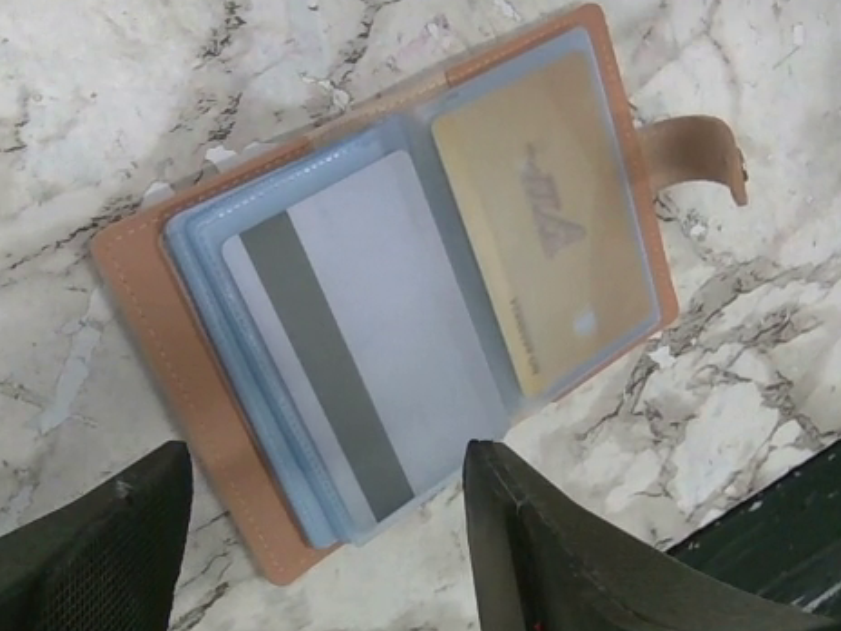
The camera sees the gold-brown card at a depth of 0.21 m.
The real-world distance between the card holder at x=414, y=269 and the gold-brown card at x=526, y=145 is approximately 0.05 m.
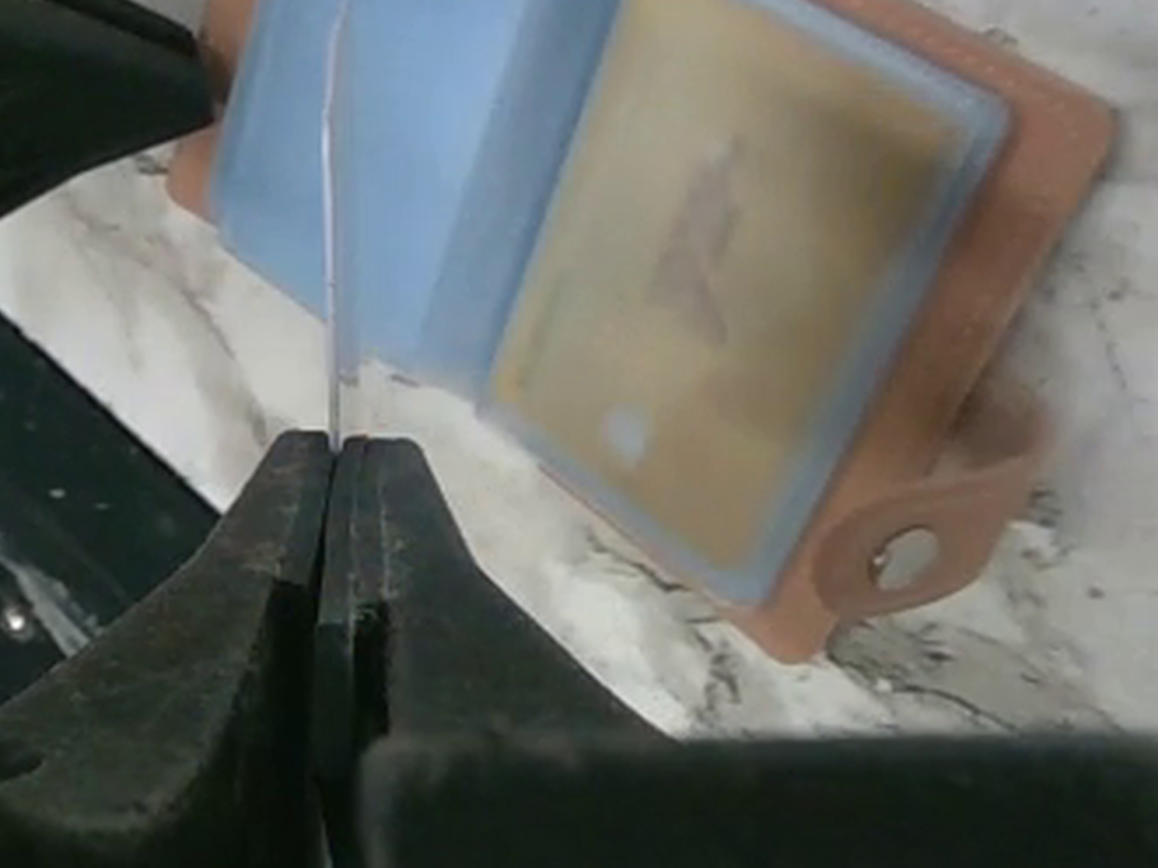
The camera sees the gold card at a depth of 0.23 m.
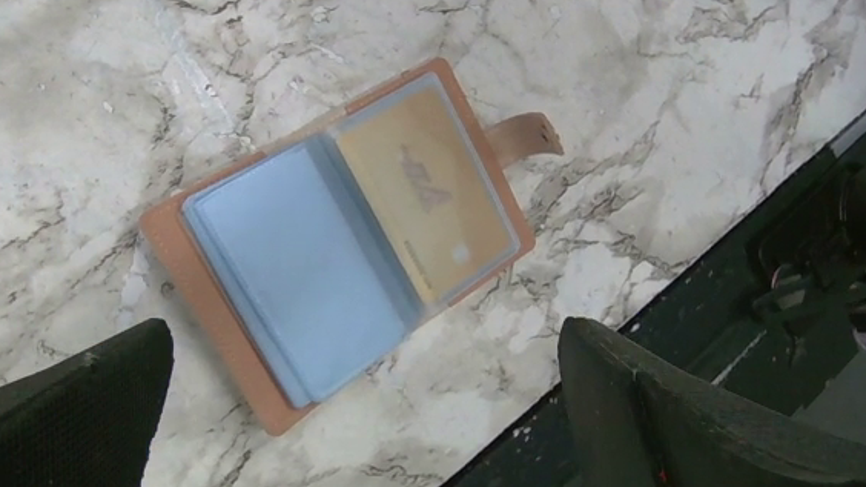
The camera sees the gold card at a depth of 0.30 m.
